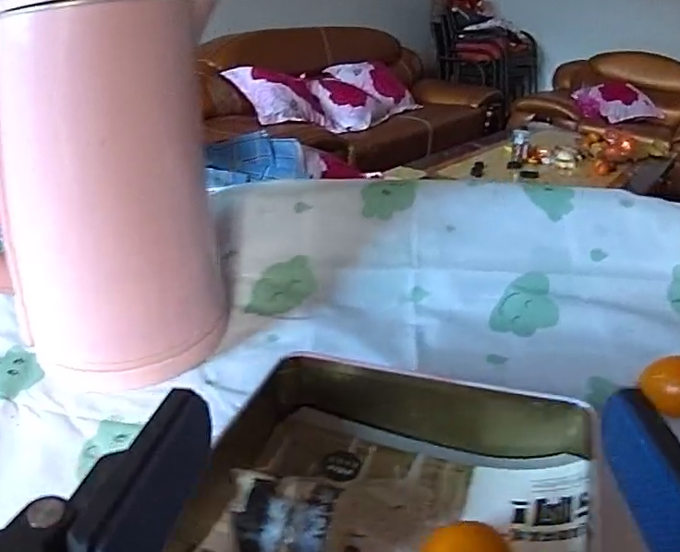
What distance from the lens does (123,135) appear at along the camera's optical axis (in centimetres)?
26.8

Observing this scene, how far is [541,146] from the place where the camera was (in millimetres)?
2086

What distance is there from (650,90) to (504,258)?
141.33 inches

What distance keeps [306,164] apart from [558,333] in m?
1.31

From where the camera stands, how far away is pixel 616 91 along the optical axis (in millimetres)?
3119

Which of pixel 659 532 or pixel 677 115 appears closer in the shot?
pixel 659 532

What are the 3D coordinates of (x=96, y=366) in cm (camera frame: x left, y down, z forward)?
(14.3, 5.4, 30.8)

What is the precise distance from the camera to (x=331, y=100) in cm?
262.3

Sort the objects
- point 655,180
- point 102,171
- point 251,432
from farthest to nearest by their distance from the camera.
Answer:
1. point 655,180
2. point 102,171
3. point 251,432

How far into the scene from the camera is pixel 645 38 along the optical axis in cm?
348.9

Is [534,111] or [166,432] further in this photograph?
[534,111]

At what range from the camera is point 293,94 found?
2.41 metres

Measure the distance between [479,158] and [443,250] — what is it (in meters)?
1.66

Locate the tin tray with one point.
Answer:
(582, 546)

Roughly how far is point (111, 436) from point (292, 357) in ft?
0.36

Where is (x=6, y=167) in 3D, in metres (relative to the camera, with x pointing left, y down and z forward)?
(0.183, -0.055, 0.266)

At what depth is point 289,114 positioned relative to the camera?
93.20 inches

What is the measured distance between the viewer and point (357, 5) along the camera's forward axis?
354.9 cm
